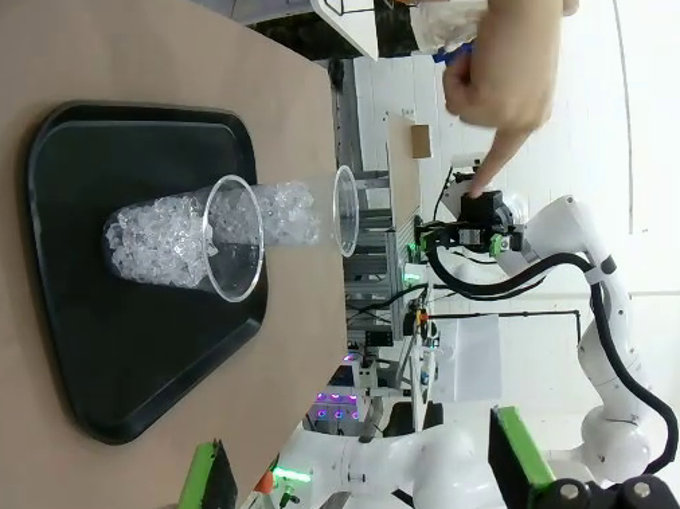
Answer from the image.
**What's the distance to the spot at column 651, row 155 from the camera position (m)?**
Looks like 3.065 metres.

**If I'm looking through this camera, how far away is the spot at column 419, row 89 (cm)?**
The depth is 365.3 centimetres.

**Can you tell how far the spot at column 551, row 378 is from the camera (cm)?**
It's roughly 357.8 centimetres from the lens.

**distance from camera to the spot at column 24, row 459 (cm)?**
The spot at column 24, row 459 sits about 26.5 centimetres away.

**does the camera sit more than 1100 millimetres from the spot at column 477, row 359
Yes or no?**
Yes

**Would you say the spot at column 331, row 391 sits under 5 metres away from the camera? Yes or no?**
Yes

